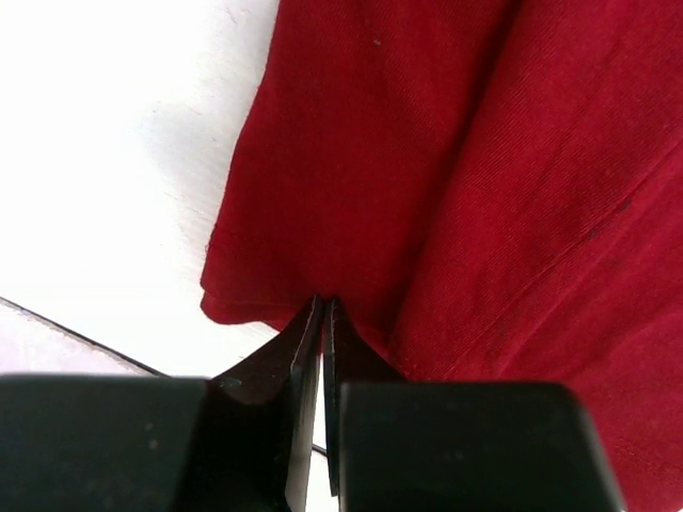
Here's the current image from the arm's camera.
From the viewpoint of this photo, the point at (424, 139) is 114 mm away.
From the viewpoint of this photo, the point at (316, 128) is 116 mm away.
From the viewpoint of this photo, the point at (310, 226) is 134 mm away.
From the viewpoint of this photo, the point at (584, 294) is 131 mm away.
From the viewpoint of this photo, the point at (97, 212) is 144 mm away.
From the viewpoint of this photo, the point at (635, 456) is 167 mm away.
